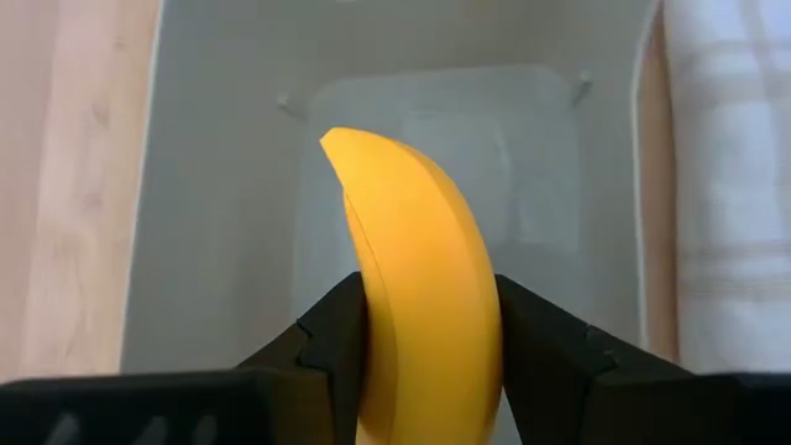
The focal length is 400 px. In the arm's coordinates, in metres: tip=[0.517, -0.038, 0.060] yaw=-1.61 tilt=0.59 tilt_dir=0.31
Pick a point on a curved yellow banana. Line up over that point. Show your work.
Curved yellow banana: pixel (414, 258)
Going straight down, the gripper lands at: (436, 296)
Error right in the picture ≈ -0.001 m
Error up in the picture ≈ 0.008 m
Picture right, in the arm's axes = (cos(yaw), sin(yaw)) = (cos(-1.61), sin(-1.61)) = (-0.039, -0.999)
Picture up, in the arm's axes = (-sin(yaw), cos(yaw)) = (0.999, -0.039)
Move = error right × picture right + error up × picture up = -0.001 × (-0.039, -0.999) + 0.008 × (0.999, -0.039) = (0.008, 0.001) m
Target = tip + move = (0.517, -0.038) + (0.008, 0.001) = (0.525, -0.037) m
Length of the move = √(0.008² + 0.001²) = 0.008 m
Lined up to begin with (within 0.02 m)? 0.008 < 0.02, so yes
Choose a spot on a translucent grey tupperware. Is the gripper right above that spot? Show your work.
Translucent grey tupperware: pixel (223, 186)
Going straight down, the gripper lands at: (436, 296)
Error right in the picture ≈ -0.075 m
Error up in the picture ≈ 0.039 m
Picture right, in the arm's axes = (cos(yaw), sin(yaw)) = (cos(-1.61), sin(-1.61)) = (-0.039, -0.999)
Picture up, in the arm's axes = (-sin(yaw), cos(yaw)) = (0.999, -0.039)
Move = error right × picture right + error up × picture up = -0.075 × (-0.039, -0.999) + 0.039 × (0.999, -0.039) = (0.042, 0.073) m
Target = tip + move = (0.517, -0.038) + (0.042, 0.073) = (0.559, 0.035) m
Length of the move = √(0.042² + 0.073²) = 0.084 m
Lined up (within 0.02 m)? 0.084 ≥ 0.02, so no
